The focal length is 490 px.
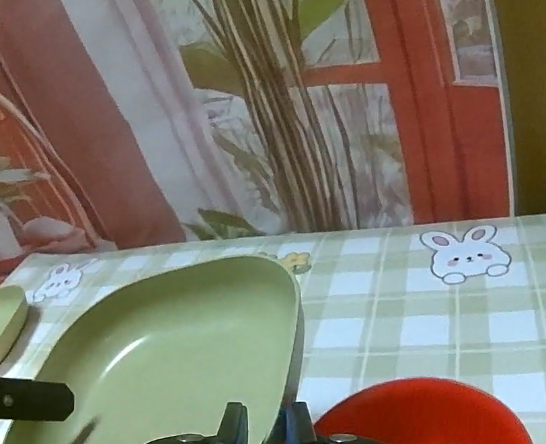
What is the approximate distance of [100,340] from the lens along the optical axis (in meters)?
0.219

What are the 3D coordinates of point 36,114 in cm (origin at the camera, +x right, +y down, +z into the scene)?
(-28.1, -13.7, 55.4)

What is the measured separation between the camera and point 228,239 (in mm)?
585

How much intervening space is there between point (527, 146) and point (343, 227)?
8.82 inches

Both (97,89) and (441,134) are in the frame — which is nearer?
(441,134)

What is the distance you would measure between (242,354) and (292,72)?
1.155 ft

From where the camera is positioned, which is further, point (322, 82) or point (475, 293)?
point (322, 82)

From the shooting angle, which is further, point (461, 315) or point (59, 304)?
point (59, 304)

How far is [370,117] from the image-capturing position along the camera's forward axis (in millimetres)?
484

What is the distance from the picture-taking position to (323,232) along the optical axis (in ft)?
1.910

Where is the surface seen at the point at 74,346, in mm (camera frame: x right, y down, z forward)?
(-91, 54, 213)

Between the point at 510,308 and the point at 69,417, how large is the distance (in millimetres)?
311

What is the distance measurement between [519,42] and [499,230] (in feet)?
0.611

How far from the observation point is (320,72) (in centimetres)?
47.2

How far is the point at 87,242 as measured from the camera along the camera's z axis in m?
0.683

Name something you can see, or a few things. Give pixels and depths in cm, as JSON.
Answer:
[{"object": "red plate", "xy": [431, 434], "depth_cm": 24.4}]

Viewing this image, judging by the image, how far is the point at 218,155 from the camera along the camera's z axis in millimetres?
557

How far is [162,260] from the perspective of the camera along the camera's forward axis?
0.564 m
